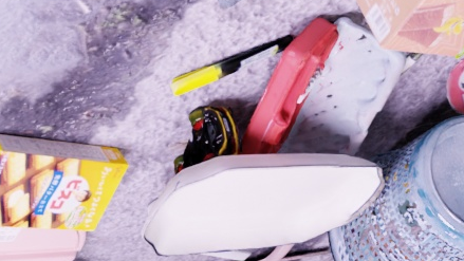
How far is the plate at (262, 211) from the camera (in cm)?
97.6
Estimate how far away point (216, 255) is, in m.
1.113
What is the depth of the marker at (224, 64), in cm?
91.2
